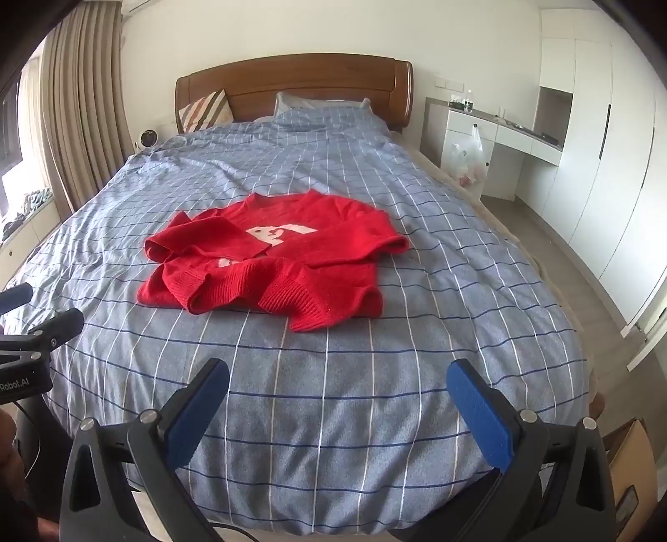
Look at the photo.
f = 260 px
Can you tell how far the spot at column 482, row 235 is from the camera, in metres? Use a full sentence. Relative to the camera, the spot at column 482, row 235 sits at a depth of 0.432 metres.
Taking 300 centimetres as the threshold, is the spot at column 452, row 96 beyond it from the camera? no
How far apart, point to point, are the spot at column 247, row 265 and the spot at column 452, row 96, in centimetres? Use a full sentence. The distance separating the spot at column 247, row 265 and the spot at column 452, row 96 is roughly 205.9 centimetres.
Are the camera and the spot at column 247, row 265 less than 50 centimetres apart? yes
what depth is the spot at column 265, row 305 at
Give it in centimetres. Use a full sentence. The depth of the spot at column 265, row 305 is 28.4 centimetres.
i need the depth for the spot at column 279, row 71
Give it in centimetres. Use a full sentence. The range from the camera to the spot at column 279, row 71 is 131.1 centimetres.
